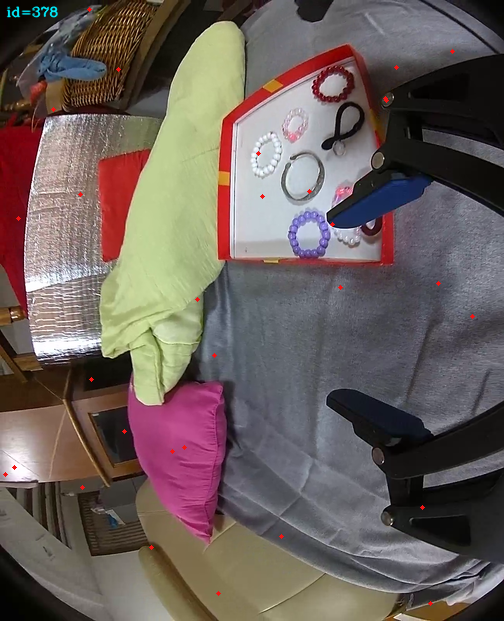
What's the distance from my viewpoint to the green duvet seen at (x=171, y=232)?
12.9 inches

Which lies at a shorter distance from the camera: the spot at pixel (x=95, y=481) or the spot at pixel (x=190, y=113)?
the spot at pixel (x=190, y=113)

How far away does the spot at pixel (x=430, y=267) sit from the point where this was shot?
6.3 inches

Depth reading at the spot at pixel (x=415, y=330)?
7.0 inches

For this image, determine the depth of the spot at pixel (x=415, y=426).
2.5 inches

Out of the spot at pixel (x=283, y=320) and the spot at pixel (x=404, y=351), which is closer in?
the spot at pixel (x=404, y=351)

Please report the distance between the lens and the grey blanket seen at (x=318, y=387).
10.8 inches

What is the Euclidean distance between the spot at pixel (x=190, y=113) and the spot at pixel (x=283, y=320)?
15.4 inches

